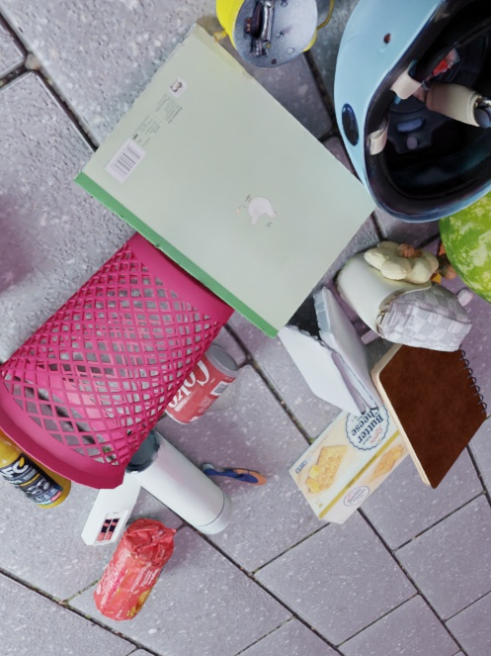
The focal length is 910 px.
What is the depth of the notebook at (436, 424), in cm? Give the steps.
Edges: (393, 345), (453, 464)
Actual size across the view: about 18.8 cm
Apparent size = sqrt((453 - 393)^2 + (464 - 345)^2) = 133 px
Distance = focal length * actual size / apparent size = 910 * 18.8 / 133 = 128.6 cm
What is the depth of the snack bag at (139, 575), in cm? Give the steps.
Edges: (159, 521), (109, 618)
Actual size across the view: about 15.9 cm
Apparent size = sqrt((159 - 109)^2 + (618 - 521)^2) = 109 px
Distance = focal length * actual size / apparent size = 910 * 15.9 / 109 = 132.7 cm
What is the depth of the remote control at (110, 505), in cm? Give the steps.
Edges: (127, 474), (95, 545)
Actual size across the view: about 10.7 cm
Apparent size = sqrt((127 - 95)^2 + (545 - 474)^2) = 78 px
Distance = focal length * actual size / apparent size = 910 * 10.7 / 78 = 124.8 cm
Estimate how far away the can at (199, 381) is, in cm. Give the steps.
Edges: (228, 353), (176, 421)
Actual size across the view: about 10.6 cm
Apparent size = sqrt((228 - 176)^2 + (421 - 353)^2) = 86 px
Distance = focal length * actual size / apparent size = 910 * 10.6 / 86 = 112.2 cm
